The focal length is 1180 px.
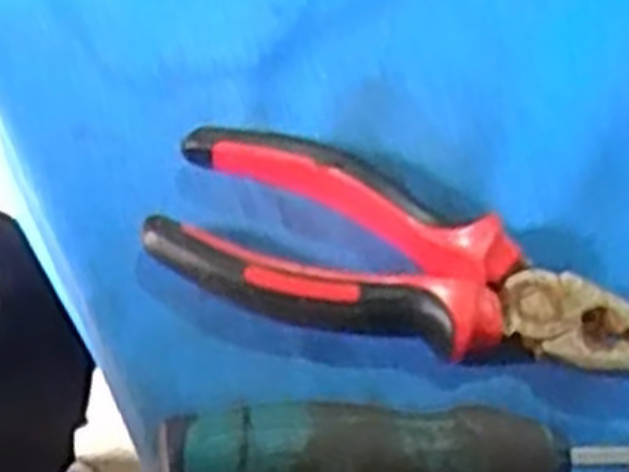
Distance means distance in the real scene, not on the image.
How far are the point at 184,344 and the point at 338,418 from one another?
0.061 m

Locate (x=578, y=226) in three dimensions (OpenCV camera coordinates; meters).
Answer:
(0.082, -0.003, 0.373)

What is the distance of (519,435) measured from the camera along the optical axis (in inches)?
12.50

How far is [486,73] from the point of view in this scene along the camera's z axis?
400 millimetres

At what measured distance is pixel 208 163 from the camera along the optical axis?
1.194 ft

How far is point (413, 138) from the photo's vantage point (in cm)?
38.4

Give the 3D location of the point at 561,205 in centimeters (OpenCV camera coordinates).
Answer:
(7.7, -1.0, 37.5)

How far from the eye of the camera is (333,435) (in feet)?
0.991

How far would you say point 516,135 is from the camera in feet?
1.270

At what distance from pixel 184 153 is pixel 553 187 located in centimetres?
11.7

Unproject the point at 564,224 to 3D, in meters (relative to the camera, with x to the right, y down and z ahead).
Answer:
(0.077, -0.004, 0.372)

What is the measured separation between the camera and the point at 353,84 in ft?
1.284

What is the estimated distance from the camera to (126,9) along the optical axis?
1.295 ft

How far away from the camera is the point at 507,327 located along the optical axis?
1.117 ft
